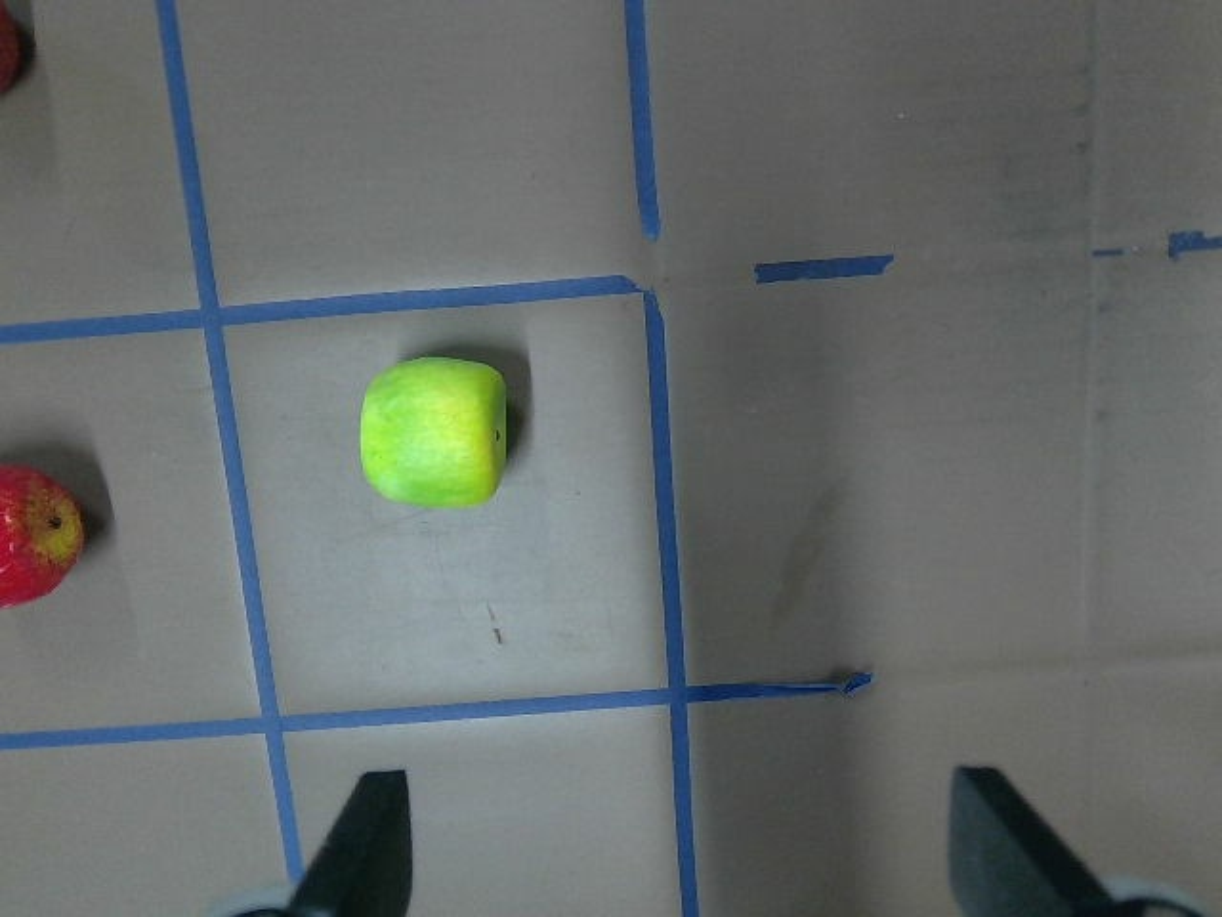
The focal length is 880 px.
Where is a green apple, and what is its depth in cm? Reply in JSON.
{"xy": [434, 409], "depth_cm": 41.5}
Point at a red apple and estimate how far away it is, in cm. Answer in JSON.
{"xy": [41, 516], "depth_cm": 45.3}
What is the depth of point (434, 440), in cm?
41.6
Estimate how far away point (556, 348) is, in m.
0.481
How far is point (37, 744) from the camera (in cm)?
52.1
